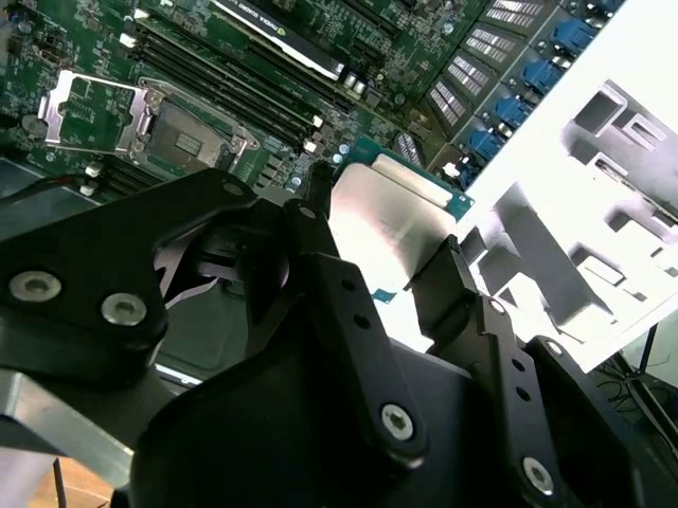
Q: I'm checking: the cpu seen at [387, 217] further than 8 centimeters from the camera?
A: yes
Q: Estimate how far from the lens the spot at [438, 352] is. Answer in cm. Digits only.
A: 12.2
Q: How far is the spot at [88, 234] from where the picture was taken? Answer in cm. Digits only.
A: 7.6
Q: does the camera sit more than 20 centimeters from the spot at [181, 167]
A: yes
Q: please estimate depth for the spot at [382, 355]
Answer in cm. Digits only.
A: 7.6
